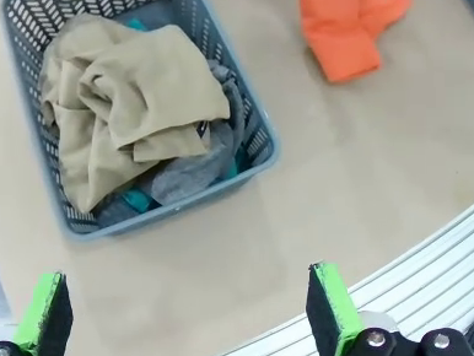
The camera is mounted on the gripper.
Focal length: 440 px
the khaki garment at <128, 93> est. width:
16.2 cm.
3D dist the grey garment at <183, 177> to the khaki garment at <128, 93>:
11.3 cm.
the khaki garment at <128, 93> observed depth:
40.2 cm.
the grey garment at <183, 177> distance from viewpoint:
45.9 cm.
